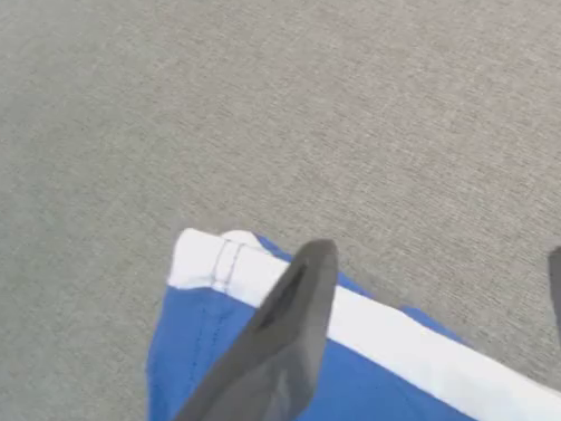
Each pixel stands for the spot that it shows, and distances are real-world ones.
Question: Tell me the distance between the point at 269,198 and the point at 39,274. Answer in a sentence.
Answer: I get 12.2 centimeters.

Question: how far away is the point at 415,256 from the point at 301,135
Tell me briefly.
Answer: About 8.9 centimeters apart.

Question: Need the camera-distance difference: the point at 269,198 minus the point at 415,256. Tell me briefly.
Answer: Estimated 4.3 centimeters.

